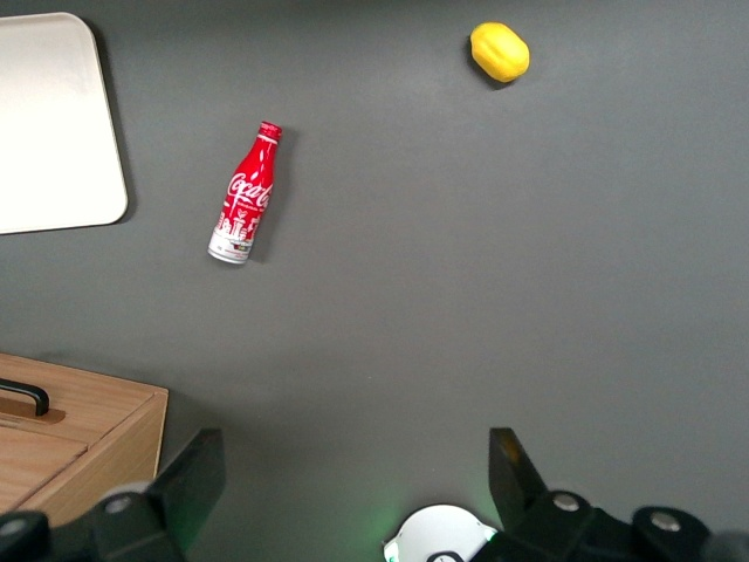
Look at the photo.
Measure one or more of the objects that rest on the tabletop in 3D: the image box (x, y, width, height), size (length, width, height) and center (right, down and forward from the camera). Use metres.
1. red coca-cola bottle: [208, 122, 74, 141], [0.187, 0.051, 0.053], [-0.162, -0.114, 0.601] m

